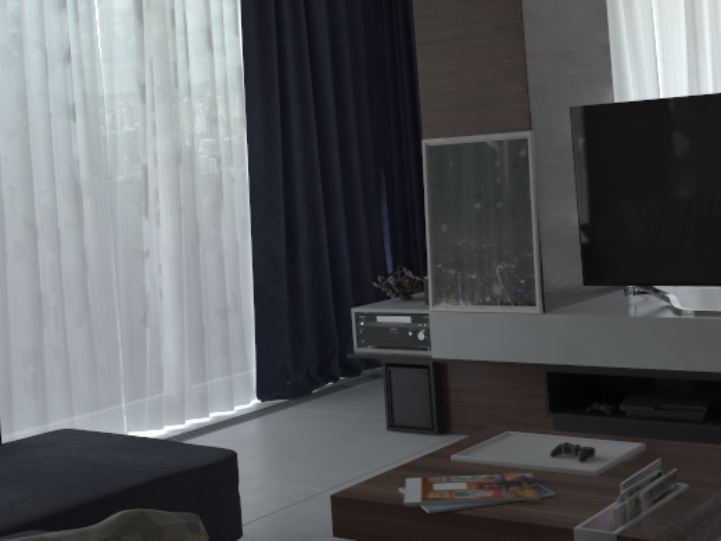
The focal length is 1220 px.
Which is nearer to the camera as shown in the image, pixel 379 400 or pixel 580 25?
pixel 580 25

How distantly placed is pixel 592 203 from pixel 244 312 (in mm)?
1946

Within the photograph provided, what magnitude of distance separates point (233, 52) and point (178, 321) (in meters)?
1.34

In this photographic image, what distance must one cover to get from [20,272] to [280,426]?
1356mm

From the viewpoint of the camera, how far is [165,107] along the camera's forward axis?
18.0ft

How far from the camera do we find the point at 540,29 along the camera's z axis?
15.9 feet

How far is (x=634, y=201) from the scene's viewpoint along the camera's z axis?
472cm

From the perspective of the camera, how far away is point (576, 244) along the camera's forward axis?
5053 mm

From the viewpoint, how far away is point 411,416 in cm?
518

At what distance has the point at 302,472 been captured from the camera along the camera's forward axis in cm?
465

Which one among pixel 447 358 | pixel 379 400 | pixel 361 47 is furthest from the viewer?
pixel 361 47

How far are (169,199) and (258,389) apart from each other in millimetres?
1114

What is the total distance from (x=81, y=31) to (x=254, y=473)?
1983 mm

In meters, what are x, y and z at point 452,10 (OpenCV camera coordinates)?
(0.37, -1.05, 4.89)

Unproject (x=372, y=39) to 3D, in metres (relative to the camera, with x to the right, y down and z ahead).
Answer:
(0.07, -1.30, 6.81)

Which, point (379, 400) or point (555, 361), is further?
point (379, 400)

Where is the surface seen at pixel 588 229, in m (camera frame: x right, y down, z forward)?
(0.88, -0.16, 4.83)

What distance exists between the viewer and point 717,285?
4566 mm

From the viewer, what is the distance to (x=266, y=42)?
6028 mm

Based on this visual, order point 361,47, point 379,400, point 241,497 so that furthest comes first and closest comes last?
point 361,47 > point 379,400 > point 241,497

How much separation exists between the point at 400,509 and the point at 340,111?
393cm

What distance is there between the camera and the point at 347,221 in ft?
21.8

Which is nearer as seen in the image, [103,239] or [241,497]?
[241,497]
